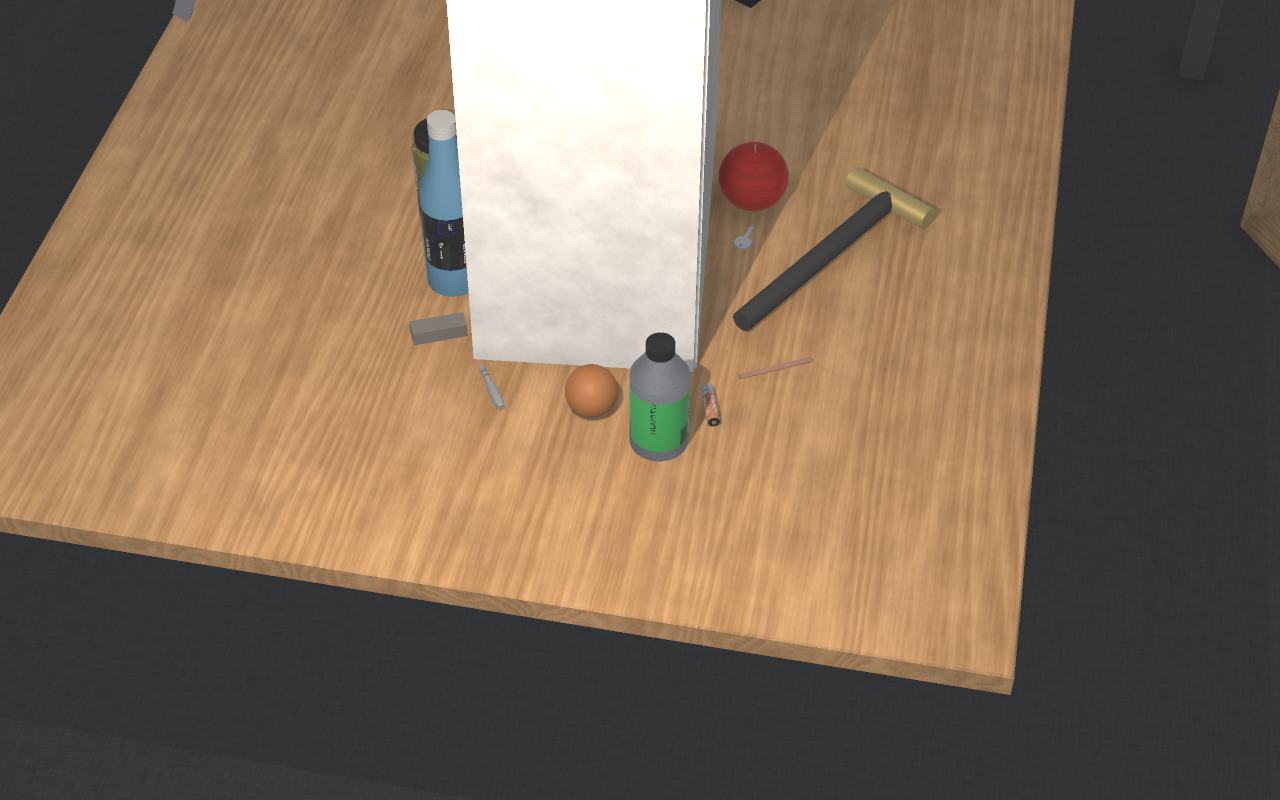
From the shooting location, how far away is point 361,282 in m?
2.353

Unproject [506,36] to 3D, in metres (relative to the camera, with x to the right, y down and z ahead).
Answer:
(-0.125, -0.340, 1.949)

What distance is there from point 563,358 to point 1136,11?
1.878 metres

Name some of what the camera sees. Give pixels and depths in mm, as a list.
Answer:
- plug [492, 389]: 2227 mm
- battery [710, 405]: 2207 mm

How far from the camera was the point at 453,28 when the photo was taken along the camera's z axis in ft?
6.388

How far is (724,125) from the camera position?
2545mm

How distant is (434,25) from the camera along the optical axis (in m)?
2.679

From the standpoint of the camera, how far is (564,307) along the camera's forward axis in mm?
2203

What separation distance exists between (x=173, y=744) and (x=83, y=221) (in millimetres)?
691

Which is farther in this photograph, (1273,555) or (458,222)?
(1273,555)

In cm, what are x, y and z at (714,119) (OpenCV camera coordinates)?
(8.6, -32.2, 239.0)

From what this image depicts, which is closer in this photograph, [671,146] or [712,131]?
[671,146]

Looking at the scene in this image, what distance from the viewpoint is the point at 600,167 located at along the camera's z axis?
205.7 cm

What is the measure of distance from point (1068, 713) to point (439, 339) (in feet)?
3.267

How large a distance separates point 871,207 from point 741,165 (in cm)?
15.9

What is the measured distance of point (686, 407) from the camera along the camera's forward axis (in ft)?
7.006

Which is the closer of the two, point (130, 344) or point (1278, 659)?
point (130, 344)

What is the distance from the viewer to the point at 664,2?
1907 mm
